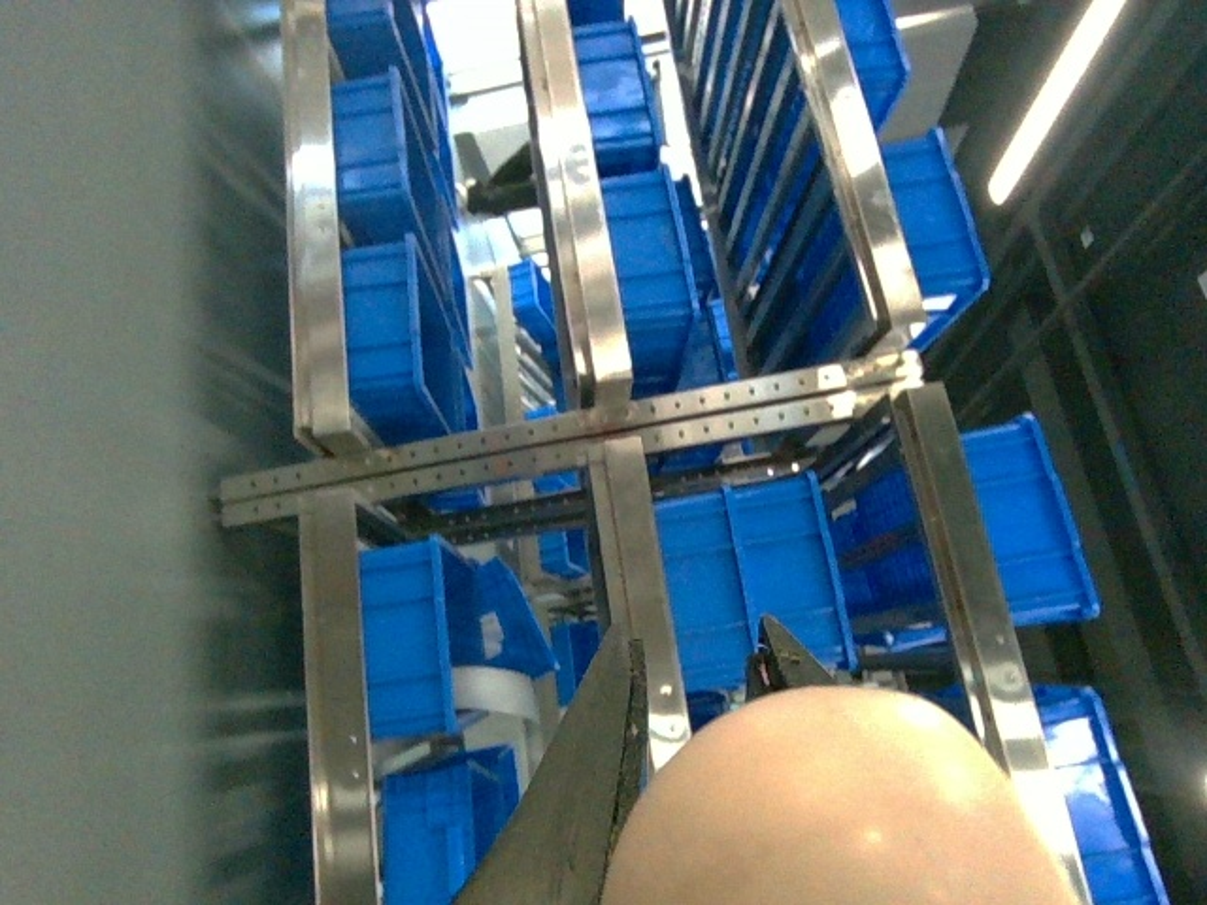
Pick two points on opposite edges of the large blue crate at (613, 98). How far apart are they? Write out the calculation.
True size ≈ 14.6 cm
Edges: (584, 104), (653, 91)
Size in pixels = √((653 - 584)² + (104 - 91)²) = 70 px
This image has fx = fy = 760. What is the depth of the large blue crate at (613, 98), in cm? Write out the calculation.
Depth = focal length · true size / size in pixels = 760 · 14.6 / 70 = 158.5 cm
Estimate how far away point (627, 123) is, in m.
1.561
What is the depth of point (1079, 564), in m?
1.241
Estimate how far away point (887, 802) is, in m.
0.064
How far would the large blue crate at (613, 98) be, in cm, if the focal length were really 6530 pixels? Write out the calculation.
Depth = focal length · true size / size in pixels = 6530 · 14.6 / 70 = 1362.0 cm
